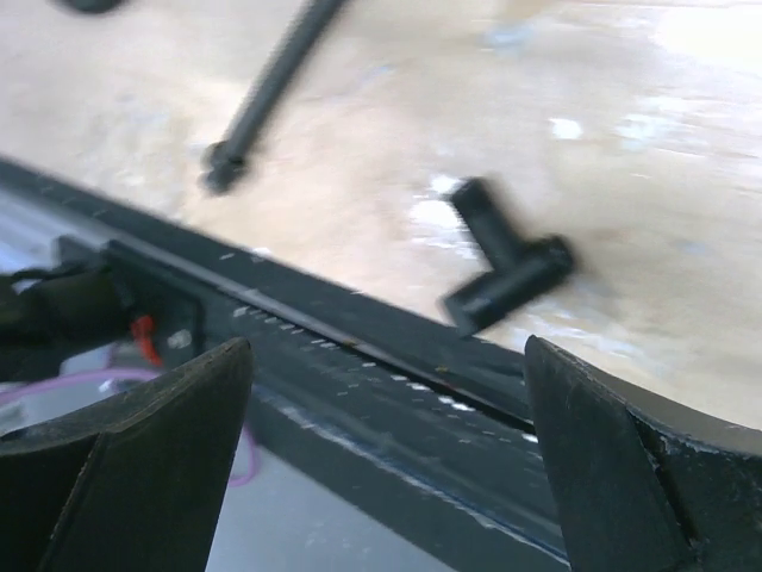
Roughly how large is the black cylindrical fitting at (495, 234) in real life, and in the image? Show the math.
Actual size ≈ 4.2 cm
Opposite edges: (463, 184), (514, 263)
Apparent size = sqrt((514 - 463)^2 + (263 - 184)^2) = 94 px
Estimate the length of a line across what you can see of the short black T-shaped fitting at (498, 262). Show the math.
Actual size ≈ 5.9 cm
Opposite edges: (455, 192), (523, 303)
Apparent size = sqrt((523 - 455)^2 + (303 - 192)^2) = 130 px
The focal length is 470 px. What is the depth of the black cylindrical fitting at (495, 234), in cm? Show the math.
Distance from the camera = focal length * actual size / apparent size = 470 * 4.2 / 94 = 21.0 cm
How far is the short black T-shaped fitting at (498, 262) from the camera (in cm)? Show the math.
Distance from the camera = focal length * actual size / apparent size = 470 * 5.9 / 130 = 21.3 cm
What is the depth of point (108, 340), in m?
0.371
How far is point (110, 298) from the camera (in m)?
0.368
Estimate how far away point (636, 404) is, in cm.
9.1
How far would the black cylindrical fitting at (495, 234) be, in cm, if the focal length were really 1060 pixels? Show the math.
Distance from the camera = focal length * actual size / apparent size = 1060 * 4.2 / 94 = 47.4 cm
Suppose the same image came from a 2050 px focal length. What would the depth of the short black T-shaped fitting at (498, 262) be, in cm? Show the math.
Distance from the camera = focal length * actual size / apparent size = 2050 * 5.9 / 130 = 93.0 cm
